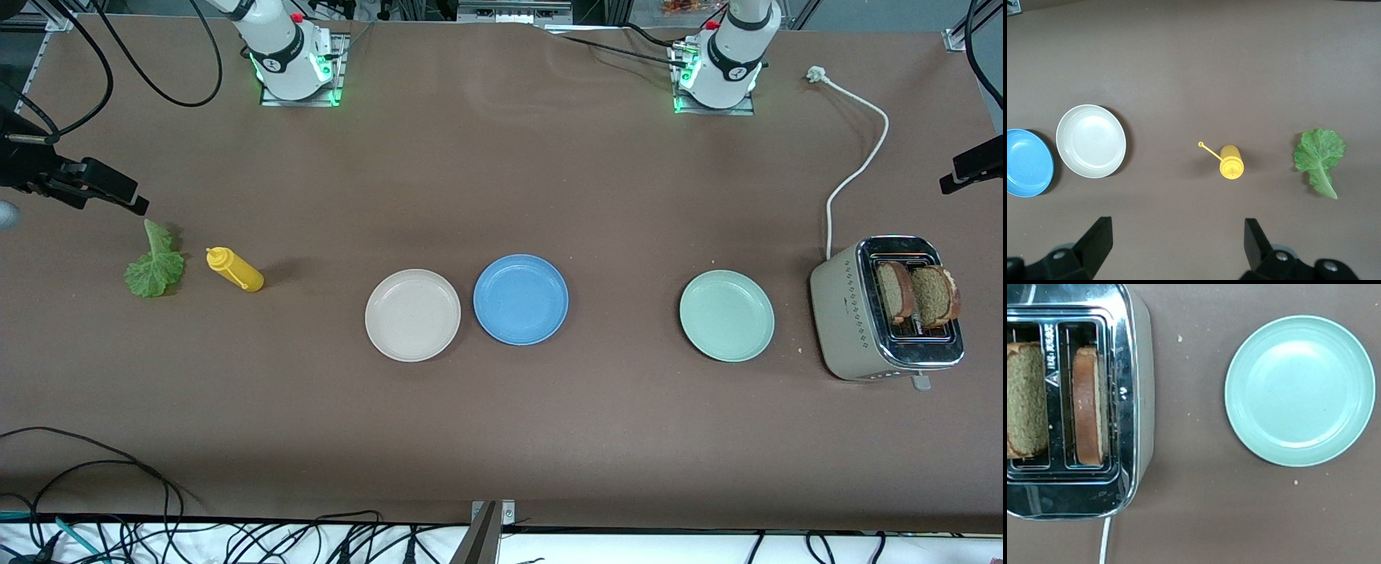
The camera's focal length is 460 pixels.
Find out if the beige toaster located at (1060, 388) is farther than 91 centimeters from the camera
No.
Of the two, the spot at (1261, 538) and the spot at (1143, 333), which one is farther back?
The spot at (1261, 538).
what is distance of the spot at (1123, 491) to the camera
45.0 centimeters.
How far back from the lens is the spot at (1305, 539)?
64.2 centimeters.
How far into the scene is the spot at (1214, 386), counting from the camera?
61.2 centimeters.
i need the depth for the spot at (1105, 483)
44.6 centimeters.
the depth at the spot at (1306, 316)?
57.5 centimeters.
